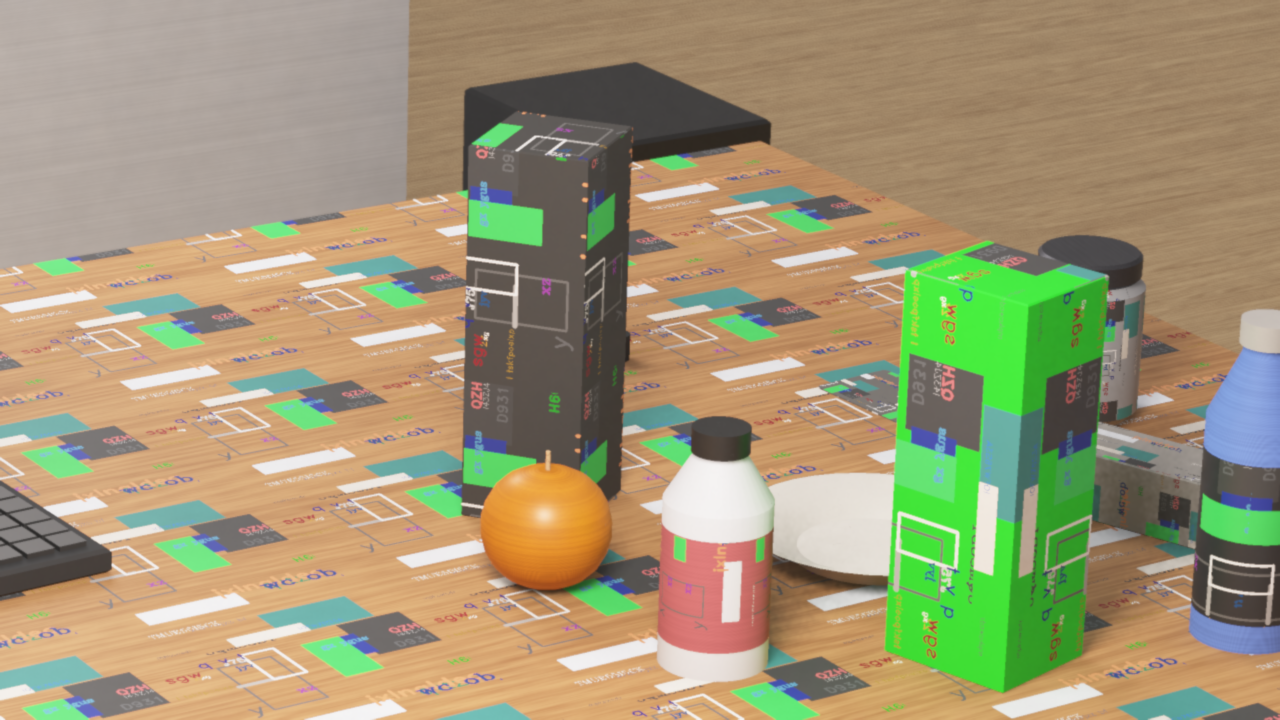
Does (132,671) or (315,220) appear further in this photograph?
(315,220)

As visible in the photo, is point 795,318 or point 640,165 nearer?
point 795,318

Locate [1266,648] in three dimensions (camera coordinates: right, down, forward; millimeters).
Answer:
(320, 147, 2302)

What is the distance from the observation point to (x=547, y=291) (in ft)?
7.832

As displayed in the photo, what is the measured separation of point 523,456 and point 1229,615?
1.287 feet

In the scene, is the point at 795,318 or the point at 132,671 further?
the point at 795,318

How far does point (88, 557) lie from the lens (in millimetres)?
2343

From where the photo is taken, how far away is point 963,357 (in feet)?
7.250

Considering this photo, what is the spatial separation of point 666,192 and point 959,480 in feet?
2.654

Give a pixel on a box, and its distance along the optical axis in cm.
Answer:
(995, 464), 221.2 cm

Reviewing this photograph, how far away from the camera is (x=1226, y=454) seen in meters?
2.274

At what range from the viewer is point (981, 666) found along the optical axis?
2249 millimetres

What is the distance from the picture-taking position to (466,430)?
95.65 inches

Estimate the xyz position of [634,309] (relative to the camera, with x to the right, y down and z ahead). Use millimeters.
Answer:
(-3, -31, 2780)

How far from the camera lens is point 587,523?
7.624 feet

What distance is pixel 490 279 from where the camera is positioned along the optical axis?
2396 mm

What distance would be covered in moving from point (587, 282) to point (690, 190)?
63.8cm

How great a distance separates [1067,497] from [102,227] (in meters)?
2.422
